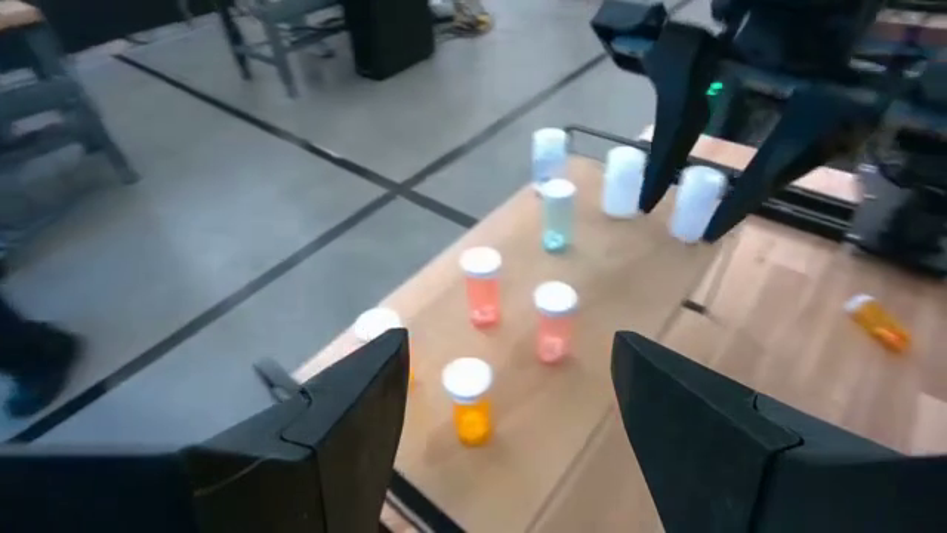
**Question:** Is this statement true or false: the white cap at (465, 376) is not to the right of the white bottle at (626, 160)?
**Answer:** True

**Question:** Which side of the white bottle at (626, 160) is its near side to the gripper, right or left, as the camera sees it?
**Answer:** Left

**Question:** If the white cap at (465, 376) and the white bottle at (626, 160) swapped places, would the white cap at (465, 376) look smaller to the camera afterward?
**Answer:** Yes

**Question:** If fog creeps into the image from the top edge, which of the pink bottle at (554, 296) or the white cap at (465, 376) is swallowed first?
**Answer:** The pink bottle

